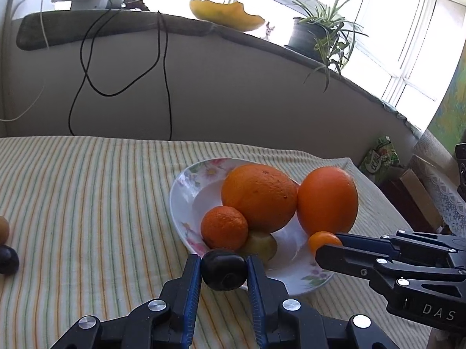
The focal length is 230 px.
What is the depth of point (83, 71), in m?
0.348
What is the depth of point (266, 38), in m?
0.968
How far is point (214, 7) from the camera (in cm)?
35.6
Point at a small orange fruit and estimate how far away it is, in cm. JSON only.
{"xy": [322, 240], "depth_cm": 15.7}
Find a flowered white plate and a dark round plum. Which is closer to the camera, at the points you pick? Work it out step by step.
Flowered white plate: pixel (180, 192), depth ≈ 21.2 cm
Dark round plum: pixel (223, 271), depth ≈ 10.6 cm
Compare the depths: 10.6 < 21.2
Closer to the camera: dark round plum
